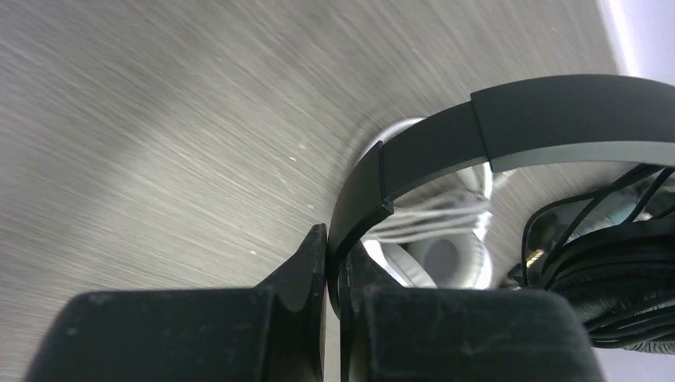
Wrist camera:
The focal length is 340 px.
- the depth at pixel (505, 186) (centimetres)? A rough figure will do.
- 48 cm.
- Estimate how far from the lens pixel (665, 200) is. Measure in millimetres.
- 573 mm.
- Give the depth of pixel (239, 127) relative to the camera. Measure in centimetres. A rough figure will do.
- 29 cm.
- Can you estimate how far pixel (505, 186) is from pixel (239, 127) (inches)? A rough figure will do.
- 15 in.
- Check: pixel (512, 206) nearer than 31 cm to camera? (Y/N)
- N.
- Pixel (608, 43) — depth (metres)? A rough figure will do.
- 0.47 m.
